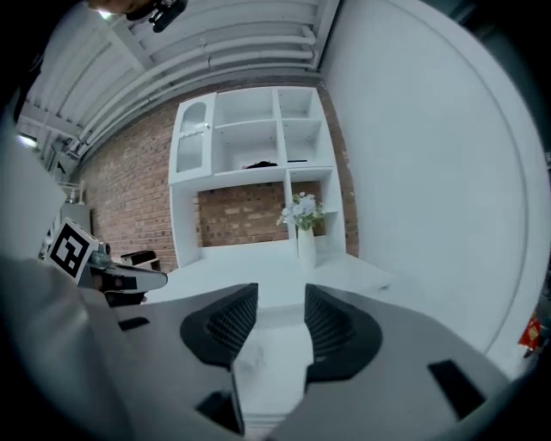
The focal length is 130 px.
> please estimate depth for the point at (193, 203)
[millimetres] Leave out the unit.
866
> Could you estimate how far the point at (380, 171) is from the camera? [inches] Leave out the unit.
25.5
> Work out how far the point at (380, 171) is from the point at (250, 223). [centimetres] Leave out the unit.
93.8
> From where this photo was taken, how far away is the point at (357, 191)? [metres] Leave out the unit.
0.921
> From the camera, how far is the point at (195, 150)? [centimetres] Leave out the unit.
63.0
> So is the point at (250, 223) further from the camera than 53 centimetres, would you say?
yes
